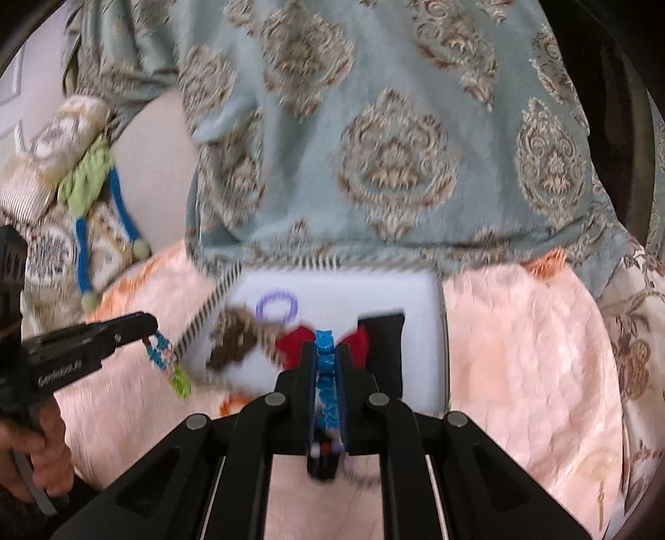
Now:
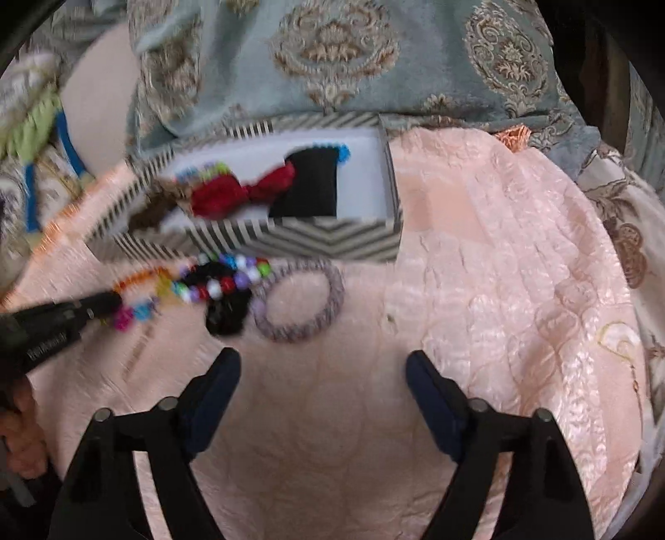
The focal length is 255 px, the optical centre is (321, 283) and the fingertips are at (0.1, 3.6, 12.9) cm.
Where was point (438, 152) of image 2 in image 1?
[484, 301]
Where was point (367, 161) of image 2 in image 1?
[425, 313]
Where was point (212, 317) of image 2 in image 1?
[313, 468]
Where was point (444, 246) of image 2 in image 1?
[476, 414]
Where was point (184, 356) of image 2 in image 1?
[290, 490]
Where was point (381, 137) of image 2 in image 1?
[440, 294]
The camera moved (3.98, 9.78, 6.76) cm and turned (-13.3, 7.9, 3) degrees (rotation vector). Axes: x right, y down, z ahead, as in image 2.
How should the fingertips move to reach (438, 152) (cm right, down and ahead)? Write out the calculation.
In image 1: (484, 301)
Lens distortion: too large to triangulate
Depth by eye ≈ 25.2 cm
Right of the camera ≈ 14.1 cm
Down from the camera ≈ -15.7 cm
From the fingertips = (right, down, depth) − fingertips = (14.1, -15.7, 25.2) − (0.1, 3.6, 12.9) = (14.0, -19.3, 12.3) cm
Between the fingers? no
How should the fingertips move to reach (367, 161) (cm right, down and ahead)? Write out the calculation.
In image 1: (425, 313)
Lens distortion: too large to triangulate
Depth by eye ≈ 25.4 cm
Right of the camera ≈ 5.0 cm
Down from the camera ≈ -13.5 cm
From the fingertips = (right, down, depth) − fingertips = (5.0, -13.5, 25.4) − (0.1, 3.6, 12.9) = (4.9, -17.1, 12.5) cm
Between the fingers? no
